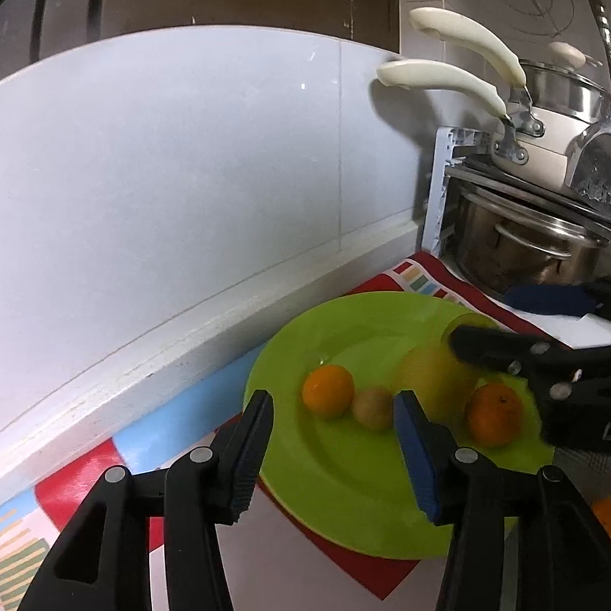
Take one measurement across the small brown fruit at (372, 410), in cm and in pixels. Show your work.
Physical size ≈ 2.6 cm
Endpoints: (372, 389), (372, 430)
Size in pixels = 430 - 389 = 41 px
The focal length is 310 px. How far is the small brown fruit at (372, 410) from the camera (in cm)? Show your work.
Depth = focal length * physical size / size in pixels = 310 * 2.6 / 41 = 19.7 cm
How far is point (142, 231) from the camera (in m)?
0.148
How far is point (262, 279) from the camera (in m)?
0.236
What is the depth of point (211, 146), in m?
0.153
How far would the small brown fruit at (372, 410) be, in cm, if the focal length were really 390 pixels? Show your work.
Depth = focal length * physical size / size in pixels = 390 * 2.6 / 41 = 24.7 cm
